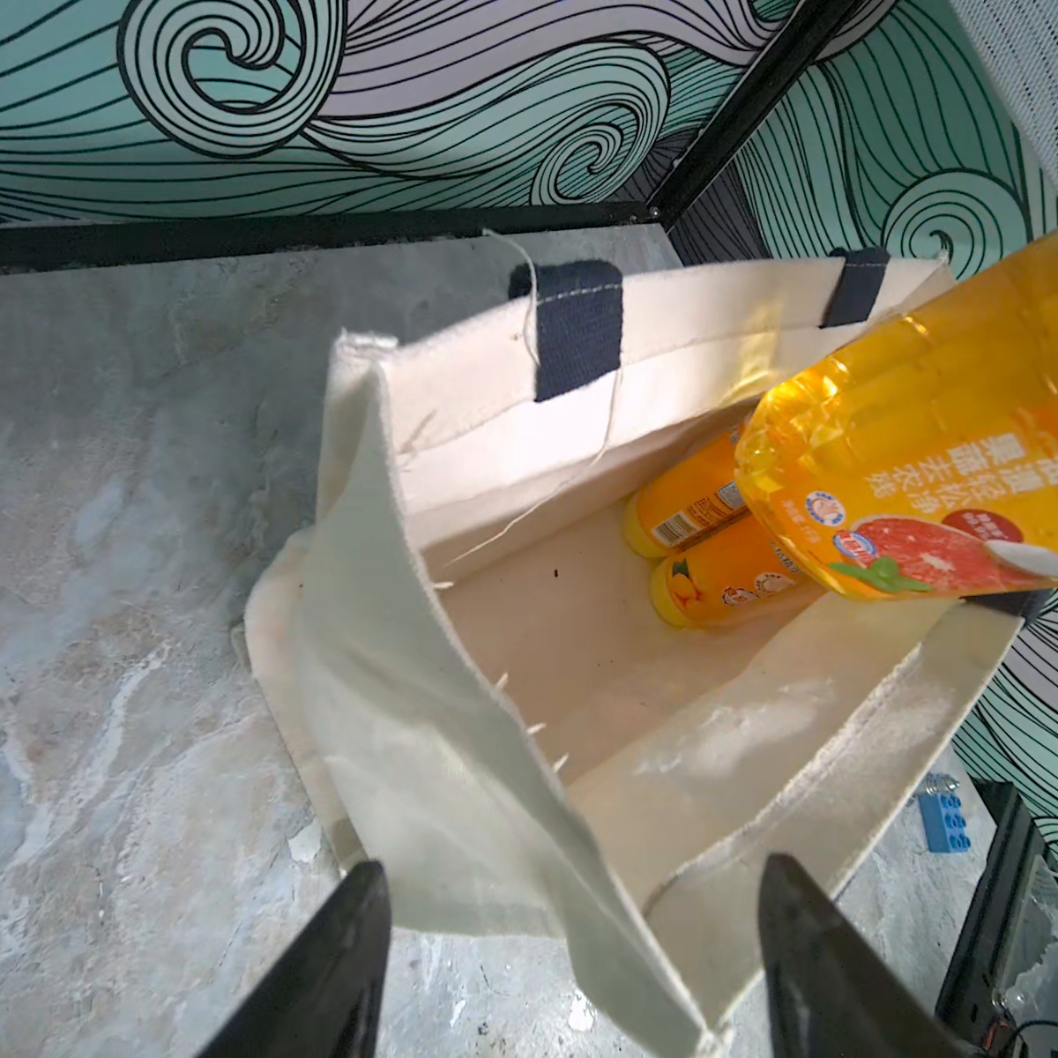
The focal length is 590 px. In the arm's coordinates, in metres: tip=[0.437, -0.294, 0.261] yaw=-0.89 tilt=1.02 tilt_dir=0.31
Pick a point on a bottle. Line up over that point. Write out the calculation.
Bottle: at (1020, 432)
Where the gripper would land: (310, 856)
Gap right in the picture ~ 0.124 m
Gap up in the picture ~ 0.102 m
Picture right, in the arm's axes = (cos(yaw), sin(yaw)) = (cos(-0.89), sin(-0.89)) = (0.629, -0.777)
Picture up, in the arm's axes = (-sin(yaw), cos(yaw)) = (0.777, 0.629)
Move = gap right * picture right + gap up * picture up = 0.124 * (0.629, -0.777) + 0.102 * (0.777, 0.629) = (0.157, -0.032) m
Goal = tip + move = (0.437, -0.294) + (0.157, -0.032) = (0.594, -0.326) m
Length of the move = sqrt(0.157**2 + (-0.032)**2) = 0.160 m
Lined up before the move (within 0.02 m)? 0.160 >= 0.02, so no
